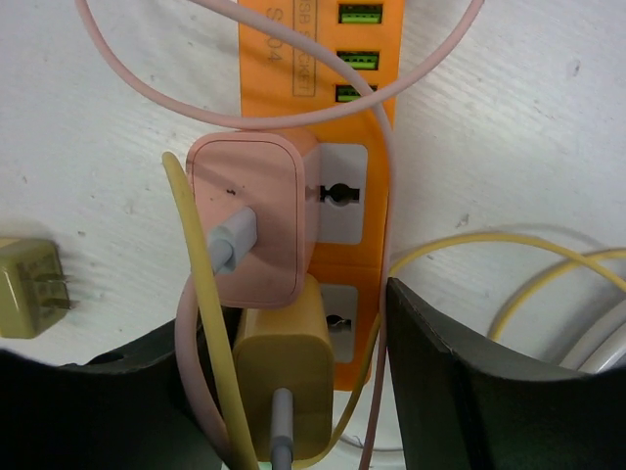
Relative to the hand, does the yellow plug at (33, 293) fall on the left or right? Format: JSON -> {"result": "left"}
How much space is there between your fingertips and the orange power strip in inches? Format: JSON -> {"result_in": 3.0}
Along the gripper's forward direction, how far do the fingertips have left to the yellow plug at (33, 293) in inches? Format: JSON -> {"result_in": 0.4}
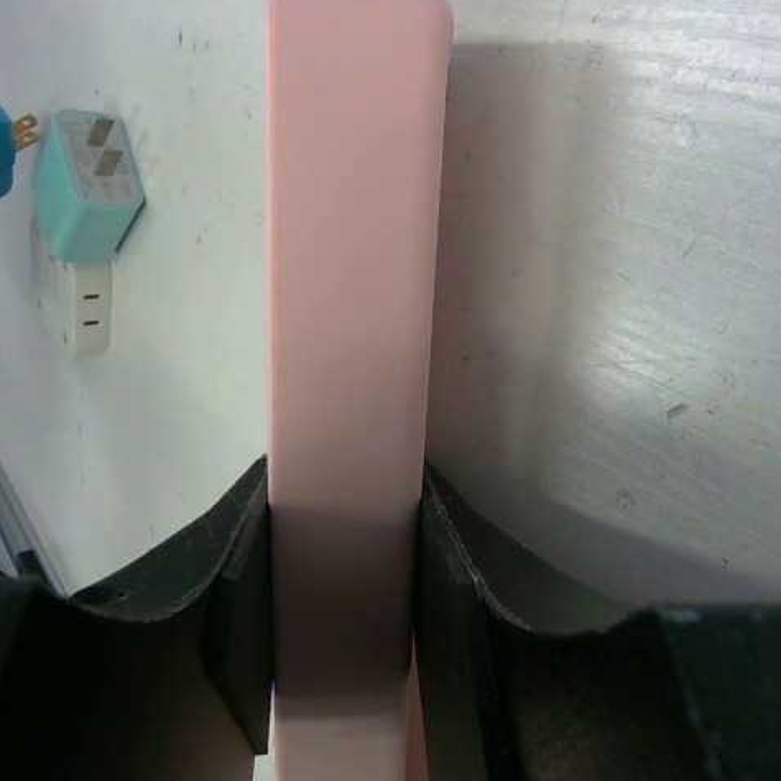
How much space is there between your fingertips and the pink socket strip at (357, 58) in inches? Format: JSON -> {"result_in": 3.4}
